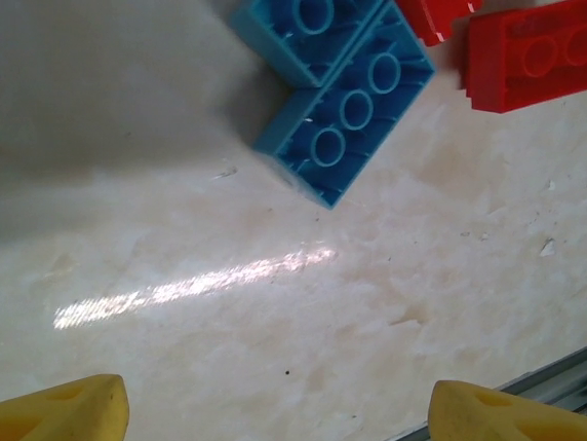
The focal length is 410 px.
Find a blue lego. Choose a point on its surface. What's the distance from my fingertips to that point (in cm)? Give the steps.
Where the fingertips would meet: at (279, 397), depth ≈ 9.4 cm
Blue lego: at (329, 129), depth ≈ 13.5 cm
Ahead = object depth − fingertip depth = 13.5 − 9.4 = 4.1 cm
Right of the fingertips ≈ 1.7 cm
Down from the fingertips ≈ -7.5 cm
Total distance = √(ahead² + right² + down²) = √(4.1² + 1.7² + (-7.5)²) = 8.7 cm
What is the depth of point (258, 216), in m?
0.16
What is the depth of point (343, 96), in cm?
13.4
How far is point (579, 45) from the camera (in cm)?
14.3
